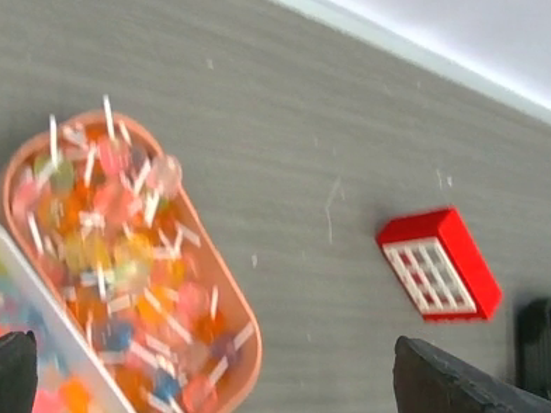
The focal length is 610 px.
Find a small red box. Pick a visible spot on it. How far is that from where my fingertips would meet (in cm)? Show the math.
Where the fingertips would meet: at (213, 343), depth ≈ 14.9 cm
Small red box: at (428, 246), depth ≈ 48.7 cm
Forward = object depth - fingertip depth = 48.7 - 14.9 = 33.8 cm
Right of the fingertips ≈ 16.7 cm
Down from the fingertips ≈ -3.8 cm
Distance = sqrt(forward^2 + right^2 + down^2) = sqrt(33.8^2 + 16.7^2 + (-3.8)^2) = 37.9 cm
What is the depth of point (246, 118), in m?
0.45
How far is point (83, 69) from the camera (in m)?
0.38
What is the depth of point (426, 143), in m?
0.58
